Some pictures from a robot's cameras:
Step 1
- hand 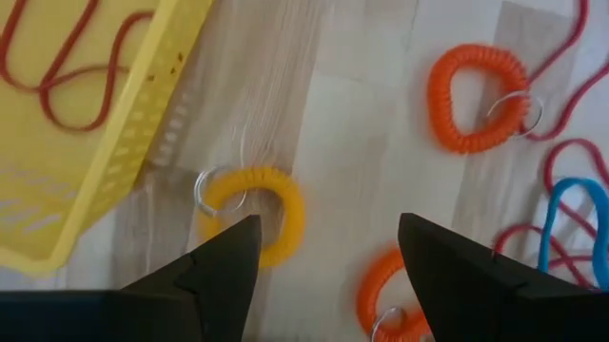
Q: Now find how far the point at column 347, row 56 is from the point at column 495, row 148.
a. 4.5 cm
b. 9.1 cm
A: b
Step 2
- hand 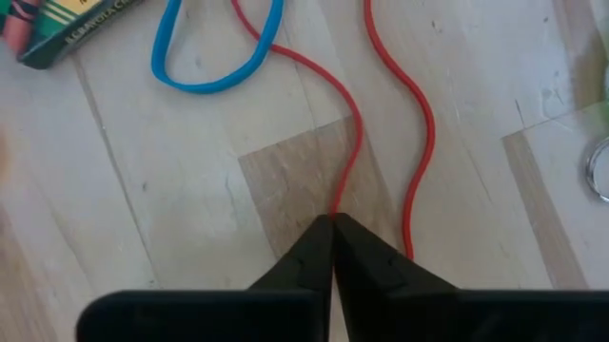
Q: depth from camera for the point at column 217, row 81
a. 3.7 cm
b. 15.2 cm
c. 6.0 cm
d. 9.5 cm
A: d
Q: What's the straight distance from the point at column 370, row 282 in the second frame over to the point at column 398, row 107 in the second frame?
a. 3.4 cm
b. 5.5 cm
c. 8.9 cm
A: b
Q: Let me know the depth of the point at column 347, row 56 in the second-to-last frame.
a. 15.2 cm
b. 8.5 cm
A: a
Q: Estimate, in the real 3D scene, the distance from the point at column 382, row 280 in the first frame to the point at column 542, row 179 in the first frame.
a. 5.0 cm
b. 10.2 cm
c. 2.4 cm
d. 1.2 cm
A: b
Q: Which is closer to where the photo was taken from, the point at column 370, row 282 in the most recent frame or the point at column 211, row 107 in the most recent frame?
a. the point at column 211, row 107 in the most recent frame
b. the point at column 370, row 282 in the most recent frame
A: b
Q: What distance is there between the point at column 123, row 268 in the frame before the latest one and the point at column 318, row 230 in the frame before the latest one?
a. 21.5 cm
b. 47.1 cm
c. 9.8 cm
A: c
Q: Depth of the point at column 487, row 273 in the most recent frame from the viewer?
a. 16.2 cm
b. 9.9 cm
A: b
